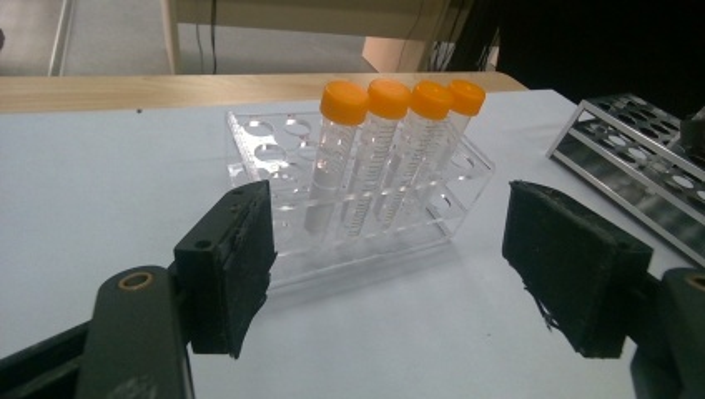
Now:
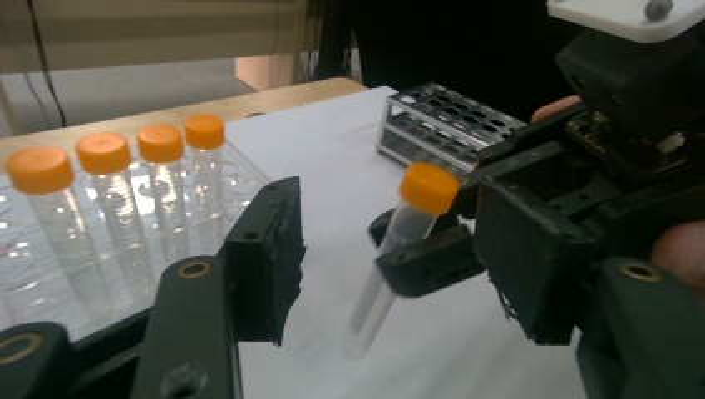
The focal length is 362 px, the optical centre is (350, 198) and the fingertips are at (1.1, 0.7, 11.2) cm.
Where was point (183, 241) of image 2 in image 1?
[398, 201]
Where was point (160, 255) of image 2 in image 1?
[376, 209]
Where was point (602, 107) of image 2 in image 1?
out of view
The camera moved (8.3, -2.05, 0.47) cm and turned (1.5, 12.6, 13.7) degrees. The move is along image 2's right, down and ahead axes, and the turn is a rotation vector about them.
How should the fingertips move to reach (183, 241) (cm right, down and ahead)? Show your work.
Same point in image 1: (398, 201)
Lens distortion: small
Corrected for the turn = (398, 201) rotated by (-1.5, -12.6, -13.7) degrees = (319, 208)
Shift in x = 319 − 183 = 136 px
Pixels from centre = 319 − 350 = -31 px
Depth = (focal length × move right − pixels from centre × move ahead) ÷ shift = (362 × 8.3 − (-31) × 0.47) ÷ 136 = (3004.6 − (-14.57)) ÷ 136 = 3019.17 ÷ 136 = 22.2 cm
Right of the camera = (x − centre x) × depth ÷ focal length = (183 − 350) × 22.2 ÷ 362 = -10.2 cm
Down from the camera = (y − centre y) × depth ÷ focal length = (241 − 198) × 22.2 ÷ 362 = 2.6 cm
From the fingertips = (right, down, depth) − fingertips = (-10.2, 2.6, 22.2) − (1.1, 0.7, 11.2) = (-11.3, 1.9, 11.0) cm
If I closed now, would that point be between the fingertips? no
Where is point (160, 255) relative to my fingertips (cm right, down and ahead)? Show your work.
Same point in image 1: (376, 209)
Lens distortion: small
Corrected for the turn = (376, 209) rotated by (-1.5, -12.6, -13.7) degrees = (300, 222)
Shift in x = 300 − 160 = 140 px
Pixels from centre = 300 − 350 = -50 px
Depth = (focal length × move right − pixels from centre × move ahead) ÷ shift = (362 × 8.3 − (-50) × 0.47) ÷ 140 = (3004.6 − (-23.5)) ÷ 140 = 3028.1 ÷ 140 = 21.6 cm
Right of the camera = (x − centre x) × depth ÷ focal length = (160 − 350) × 21.6 ÷ 362 = -11.3 cm
Down from the camera = (y − centre y) × depth ÷ focal length = (255 − 198) × 21.6 ÷ 362 = 3.4 cm
From the fingertips = (right, down, depth) − fingertips = (-11.3, 3.4, 21.6) − (1.1, 0.7, 11.2) = (-12.4, 2.7, 10.4) cm
If I closed now, would that point be between the fingertips? no
